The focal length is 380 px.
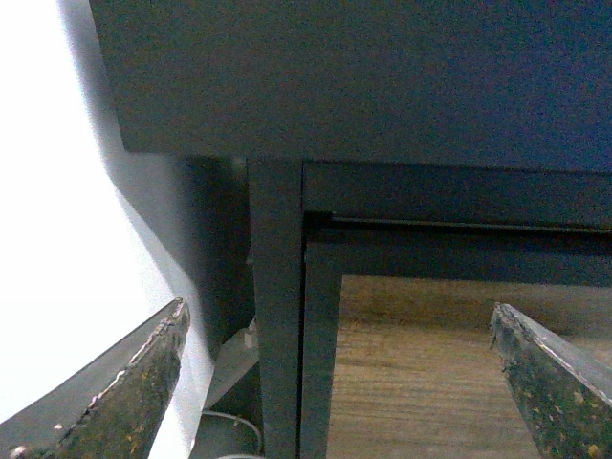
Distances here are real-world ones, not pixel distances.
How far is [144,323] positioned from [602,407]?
92mm

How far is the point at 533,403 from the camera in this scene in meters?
0.085

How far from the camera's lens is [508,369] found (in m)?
0.093

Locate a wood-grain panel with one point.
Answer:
(429, 383)

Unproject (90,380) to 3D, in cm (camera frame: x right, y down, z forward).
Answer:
(-3.9, 2.7, 6.9)

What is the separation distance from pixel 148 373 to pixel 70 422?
19mm

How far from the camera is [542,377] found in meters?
0.081

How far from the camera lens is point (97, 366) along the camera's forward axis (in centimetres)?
7.2

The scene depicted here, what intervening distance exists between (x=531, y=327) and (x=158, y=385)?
8.5cm

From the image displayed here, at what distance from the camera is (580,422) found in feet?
0.237

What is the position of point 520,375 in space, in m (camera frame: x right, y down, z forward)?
(0.050, 0.033, 0.088)

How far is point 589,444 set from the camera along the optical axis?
2.78 inches

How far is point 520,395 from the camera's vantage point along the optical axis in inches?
3.47

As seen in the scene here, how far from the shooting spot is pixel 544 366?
0.081 metres
